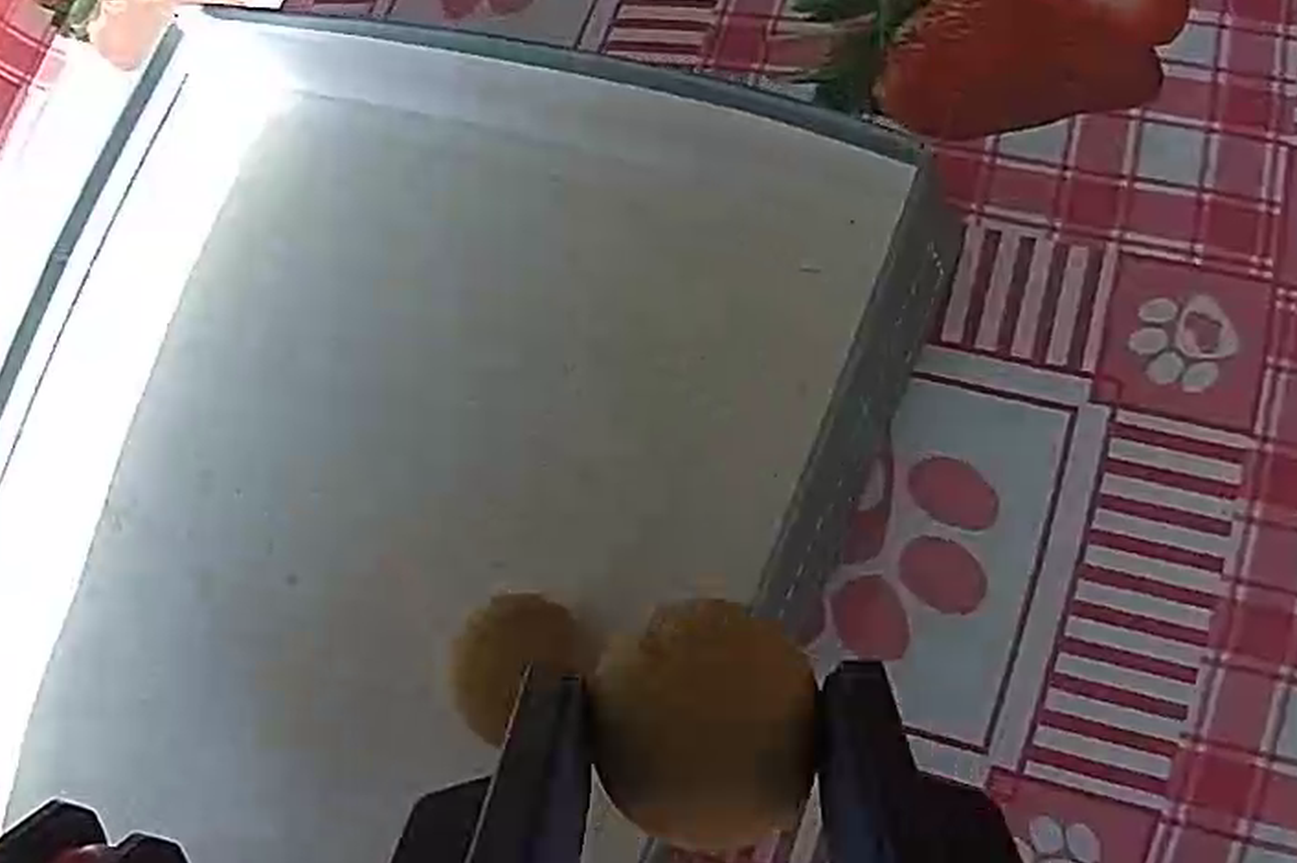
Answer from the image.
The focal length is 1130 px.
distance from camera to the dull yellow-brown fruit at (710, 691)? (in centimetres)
Approximately 11.0 cm.

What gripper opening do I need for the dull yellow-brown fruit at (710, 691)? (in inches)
Best guess: 0.9 in.

